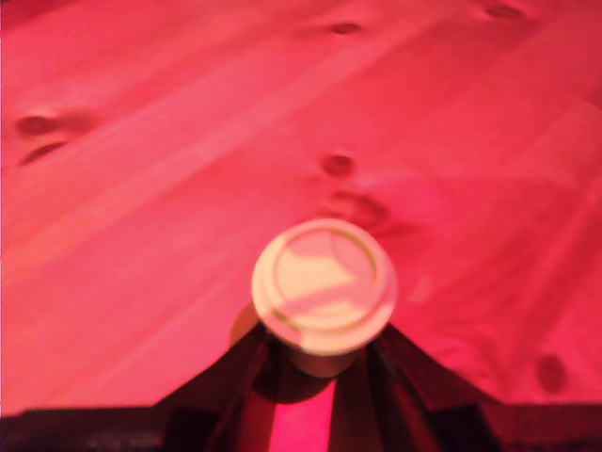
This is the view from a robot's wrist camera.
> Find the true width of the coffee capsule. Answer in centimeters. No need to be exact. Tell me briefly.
The true width of the coffee capsule is 3 centimetres.
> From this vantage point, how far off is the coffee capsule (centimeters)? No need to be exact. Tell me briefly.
Seen from the camera, the coffee capsule lies at a depth of 10 centimetres.
